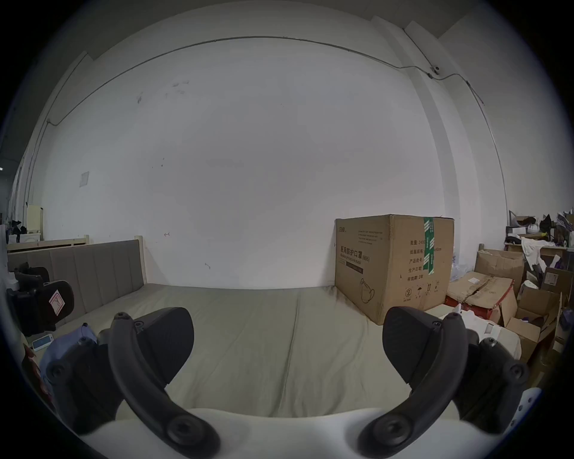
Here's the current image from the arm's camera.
How far would I have to move to get from point (402, 185) to point (337, 184) in a straight line? Give it in inches. No need to be exact. Just the number.
25
How far back from the lens is point (337, 184)? Give it in inches. No need to be exact. Just the number.
47
How far into the scene is point (390, 203), counting from the camera? Give it in inches. No need to be exact. Just the number.
48
how far away is point (164, 157) from the camera in this shot
Give it in inches. No need to be exact. Just the number.
41
Can you tell how far point (212, 191) is from the camera? Give it in inches. No need to be exact. Just the number.
44
How far is point (390, 203) to point (235, 92)? Give it in inches. No need to be exact. Just the number.
63
Is point (402, 185) more distant from the camera than 80 in?
no
Looking at this photo, what's the depth of point (342, 93)? Give it in inches. No need to be exact. Just the number.
46
